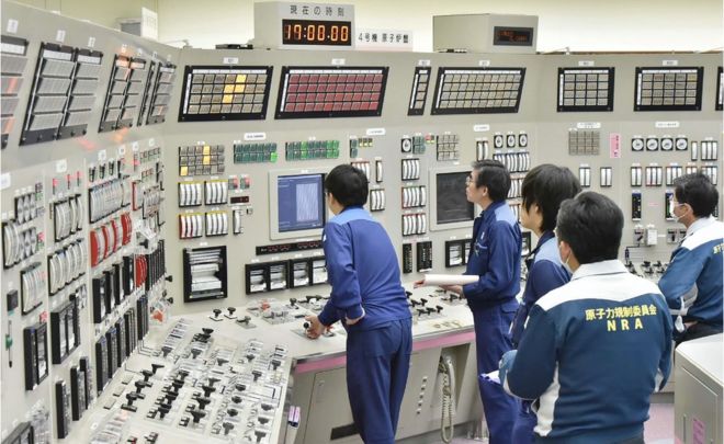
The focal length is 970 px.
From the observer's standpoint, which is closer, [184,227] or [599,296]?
[599,296]

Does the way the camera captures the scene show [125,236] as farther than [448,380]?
No

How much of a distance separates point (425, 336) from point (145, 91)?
1.92 m

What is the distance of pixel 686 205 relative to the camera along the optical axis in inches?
183

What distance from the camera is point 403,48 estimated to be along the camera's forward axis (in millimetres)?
5605

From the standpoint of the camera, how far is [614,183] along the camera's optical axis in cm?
650

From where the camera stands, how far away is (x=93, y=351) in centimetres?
340

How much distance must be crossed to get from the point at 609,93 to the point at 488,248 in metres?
2.14

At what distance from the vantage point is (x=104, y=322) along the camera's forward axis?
3541 mm

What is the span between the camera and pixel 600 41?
24.9 ft

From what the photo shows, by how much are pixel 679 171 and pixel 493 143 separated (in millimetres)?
1381

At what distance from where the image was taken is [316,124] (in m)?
5.45

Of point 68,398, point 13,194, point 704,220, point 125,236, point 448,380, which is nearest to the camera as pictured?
point 13,194

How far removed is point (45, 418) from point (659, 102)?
15.7 ft

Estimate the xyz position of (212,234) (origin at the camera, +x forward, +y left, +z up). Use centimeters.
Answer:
(510, 78, -6)

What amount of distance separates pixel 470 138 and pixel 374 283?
1.89m

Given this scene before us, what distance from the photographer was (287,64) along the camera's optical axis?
5180mm

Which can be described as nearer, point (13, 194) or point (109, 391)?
point (13, 194)

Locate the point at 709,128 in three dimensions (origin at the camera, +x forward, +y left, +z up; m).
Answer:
(6.50, -2.32, 0.62)

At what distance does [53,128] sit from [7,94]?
0.44 m

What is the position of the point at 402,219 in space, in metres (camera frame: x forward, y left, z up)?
(5.82, -0.24, 0.01)

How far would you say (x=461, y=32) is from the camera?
19.6ft

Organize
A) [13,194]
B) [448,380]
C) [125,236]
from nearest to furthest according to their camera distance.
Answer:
[13,194] < [125,236] < [448,380]
